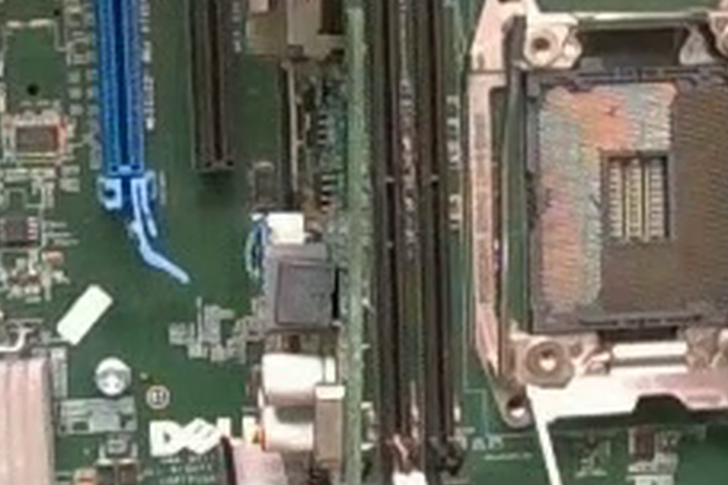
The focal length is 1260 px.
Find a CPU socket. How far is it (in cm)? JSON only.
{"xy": [633, 189], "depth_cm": 28.6}
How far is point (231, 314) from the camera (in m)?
0.286
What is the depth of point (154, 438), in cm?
28.7
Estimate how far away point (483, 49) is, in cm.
28.1
